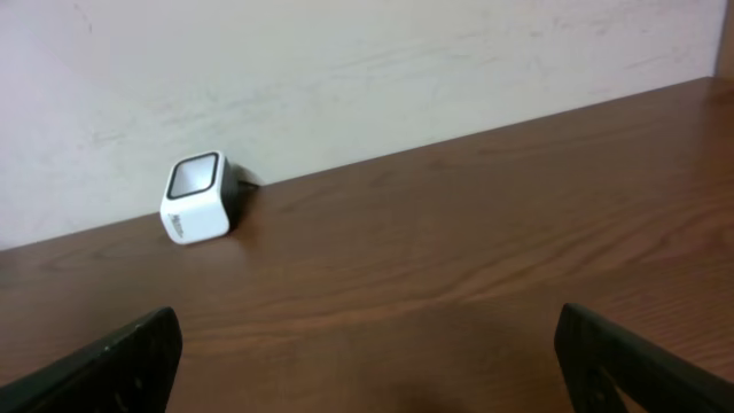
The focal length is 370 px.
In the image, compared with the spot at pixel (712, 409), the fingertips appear higher.
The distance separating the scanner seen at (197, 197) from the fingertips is 44.7 cm.
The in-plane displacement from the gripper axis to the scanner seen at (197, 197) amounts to 21.9 cm left and 12.1 cm down.
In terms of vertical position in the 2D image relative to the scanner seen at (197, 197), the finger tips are further down.
